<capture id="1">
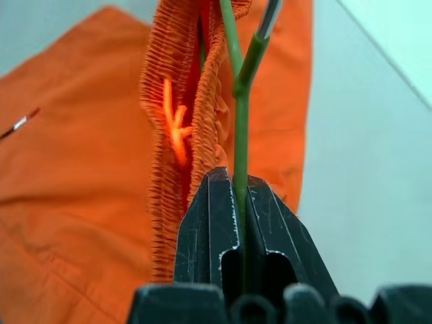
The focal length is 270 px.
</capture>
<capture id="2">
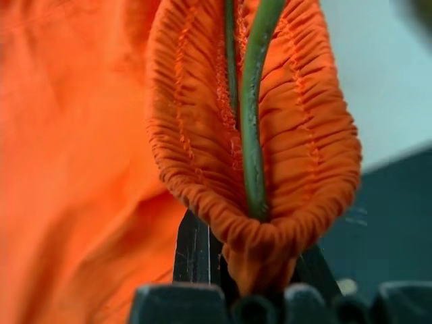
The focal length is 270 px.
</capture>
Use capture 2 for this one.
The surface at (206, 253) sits 0.063 m from the camera.
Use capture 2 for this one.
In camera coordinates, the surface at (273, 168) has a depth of 0.072 m.
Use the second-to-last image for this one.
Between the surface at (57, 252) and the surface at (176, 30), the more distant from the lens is the surface at (57, 252).
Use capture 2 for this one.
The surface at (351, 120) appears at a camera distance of 0.068 m.
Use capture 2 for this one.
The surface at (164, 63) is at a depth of 0.081 m.
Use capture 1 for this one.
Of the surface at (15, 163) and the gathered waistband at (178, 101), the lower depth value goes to the gathered waistband at (178, 101).
